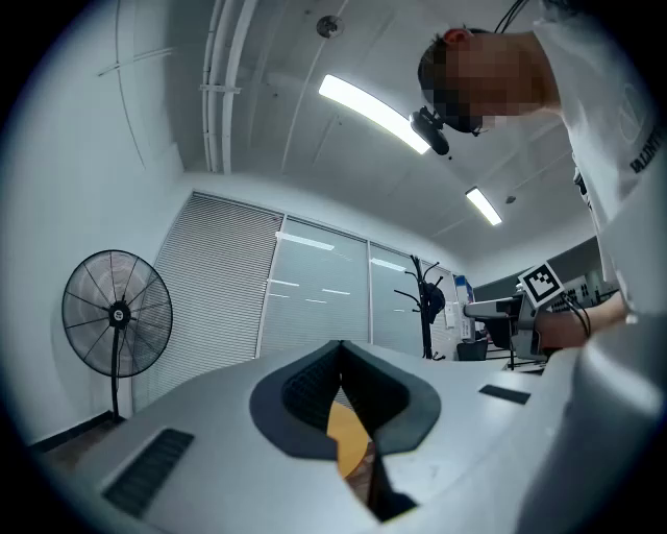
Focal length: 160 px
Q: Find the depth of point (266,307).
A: 1.26 meters
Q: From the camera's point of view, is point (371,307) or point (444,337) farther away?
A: point (444,337)
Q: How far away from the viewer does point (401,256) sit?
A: 2.27 meters
